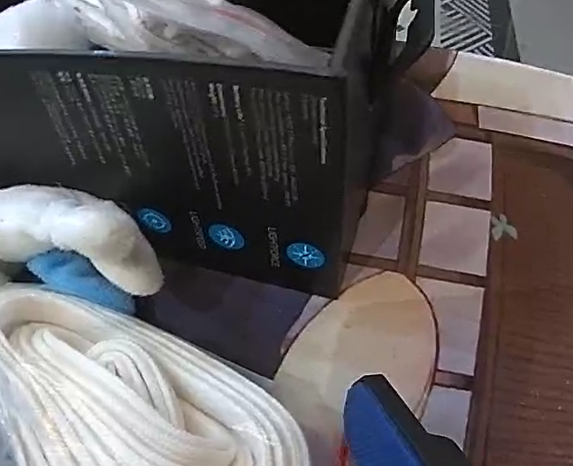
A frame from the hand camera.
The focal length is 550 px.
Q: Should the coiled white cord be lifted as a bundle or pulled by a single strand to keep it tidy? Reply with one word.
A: Bundle
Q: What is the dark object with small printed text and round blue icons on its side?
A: A black cardboard box
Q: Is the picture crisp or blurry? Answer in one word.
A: Blurry
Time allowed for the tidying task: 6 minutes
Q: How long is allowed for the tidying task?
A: The tidying task is allowed 6 minutes.
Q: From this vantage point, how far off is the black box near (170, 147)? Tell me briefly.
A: The camera is 12.1 centimeters from the black box near (170, 147).
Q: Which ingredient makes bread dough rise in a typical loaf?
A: Yeast
